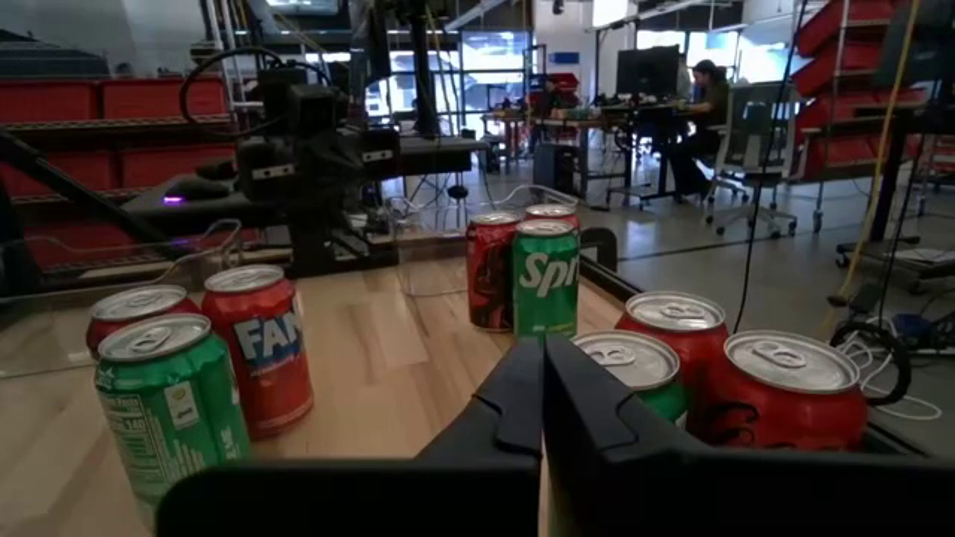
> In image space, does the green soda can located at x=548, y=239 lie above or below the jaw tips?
The green soda can located at x=548, y=239 appears above the jaw tips in the image.
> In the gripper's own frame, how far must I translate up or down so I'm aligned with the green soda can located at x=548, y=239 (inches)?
Go 2.8 inches down.
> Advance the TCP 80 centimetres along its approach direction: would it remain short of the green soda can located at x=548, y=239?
No
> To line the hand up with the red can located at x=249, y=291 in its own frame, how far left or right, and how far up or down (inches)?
The gripper should go 6.9 inches to the left and 3.0 inches down.
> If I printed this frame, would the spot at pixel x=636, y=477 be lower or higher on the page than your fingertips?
The spot at pixel x=636, y=477 is lower in the frame.
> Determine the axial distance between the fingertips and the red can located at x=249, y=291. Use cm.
Around 21.8 centimetres forward.
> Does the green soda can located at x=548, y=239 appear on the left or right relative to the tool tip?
Going by the photo, right.
